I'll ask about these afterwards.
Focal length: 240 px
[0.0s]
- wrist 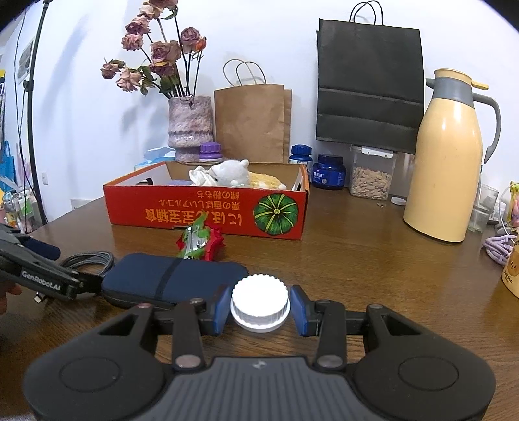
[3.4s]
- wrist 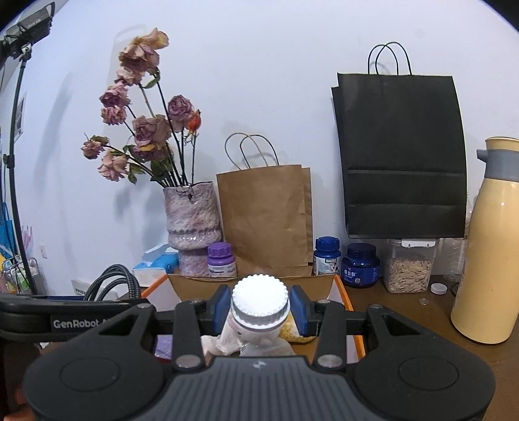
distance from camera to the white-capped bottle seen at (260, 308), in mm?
128 mm
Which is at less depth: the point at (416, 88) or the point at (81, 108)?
the point at (416, 88)
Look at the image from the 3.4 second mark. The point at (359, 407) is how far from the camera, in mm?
38 mm
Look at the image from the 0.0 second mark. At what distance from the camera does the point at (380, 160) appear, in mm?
496 mm
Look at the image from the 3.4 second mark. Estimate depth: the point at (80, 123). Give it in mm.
723 mm
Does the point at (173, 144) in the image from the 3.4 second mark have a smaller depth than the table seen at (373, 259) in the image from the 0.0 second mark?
no
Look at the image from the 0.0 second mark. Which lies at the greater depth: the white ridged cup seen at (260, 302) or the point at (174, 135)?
the point at (174, 135)
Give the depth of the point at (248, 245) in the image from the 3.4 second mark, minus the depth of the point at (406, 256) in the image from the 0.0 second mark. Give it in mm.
248 mm
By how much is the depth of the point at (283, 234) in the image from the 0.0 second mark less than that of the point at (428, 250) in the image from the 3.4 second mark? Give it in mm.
68 mm
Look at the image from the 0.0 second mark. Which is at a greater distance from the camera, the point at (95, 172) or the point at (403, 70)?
the point at (95, 172)
